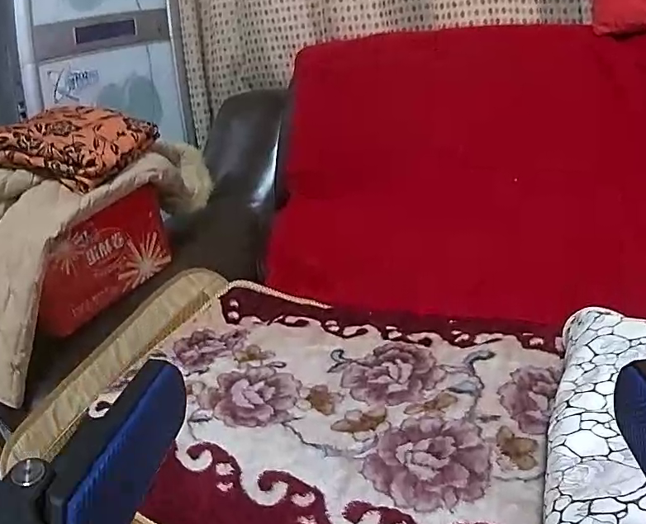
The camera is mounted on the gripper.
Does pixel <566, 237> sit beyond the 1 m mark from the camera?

no

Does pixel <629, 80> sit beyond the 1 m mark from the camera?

no

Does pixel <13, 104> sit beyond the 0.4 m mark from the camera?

yes

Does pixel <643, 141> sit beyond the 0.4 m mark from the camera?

yes

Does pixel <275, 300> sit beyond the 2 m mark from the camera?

no

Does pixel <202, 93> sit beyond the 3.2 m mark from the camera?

no

